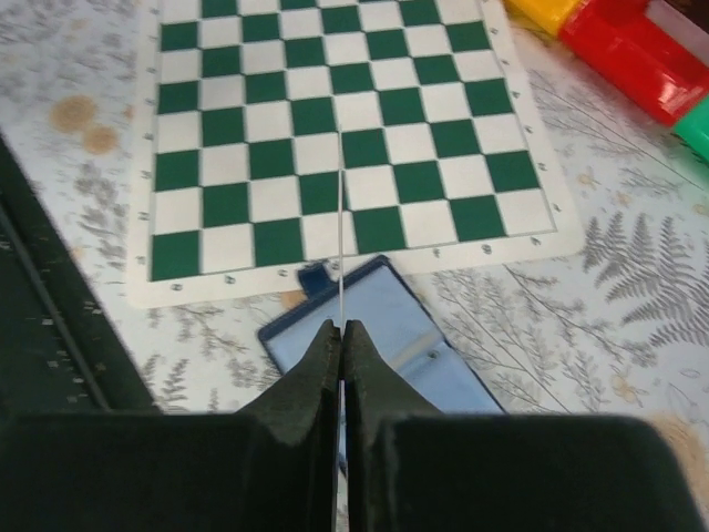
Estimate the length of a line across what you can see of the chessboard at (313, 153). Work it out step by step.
Actual size ≈ 33.5 cm
Opposite edges: (133, 153), (554, 153)
Size in the image = 554 − 133 = 421 px
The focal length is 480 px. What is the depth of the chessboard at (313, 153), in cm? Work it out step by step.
Depth = focal length × actual size / size in the image = 480 × 33.5 / 421 = 38.2 cm
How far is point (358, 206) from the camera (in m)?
0.359
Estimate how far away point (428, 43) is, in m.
0.426
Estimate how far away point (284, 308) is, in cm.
33.0
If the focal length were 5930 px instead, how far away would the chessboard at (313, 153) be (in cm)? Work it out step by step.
Depth = focal length × actual size / size in the image = 5930 × 33.5 / 421 = 471.9 cm
